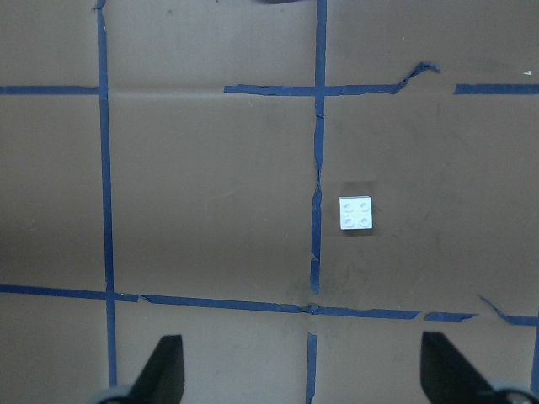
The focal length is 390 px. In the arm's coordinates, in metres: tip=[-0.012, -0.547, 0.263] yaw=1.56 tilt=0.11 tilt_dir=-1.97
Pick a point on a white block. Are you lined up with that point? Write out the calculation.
White block: at (354, 208)
Going straight down, the gripper lands at: (308, 237)
Gap right in the image ~ 0.048 m
Gap up in the image ~ 0.033 m
Image right, in the arm's axes = (cos(yaw), sin(yaw)) = (cos(1.56), sin(1.56)) = (0.011, 1.000)
Image up, in the arm's axes = (-sin(yaw), cos(yaw)) = (-1.000, 0.011)
Move = gap right * image right + gap up * image up = 0.048 * (0.011, 1.000) + 0.033 * (-1.000, 0.011) = (-0.032, 0.048) m
Target = tip + move = (-0.012, -0.547) + (-0.032, 0.048) = (-0.044, -0.499) m
Length of the move = sqrt((-0.032)**2 + 0.048**2) = 0.058 m
Lined up (within 0.02 m)? 0.058 >= 0.02, so no
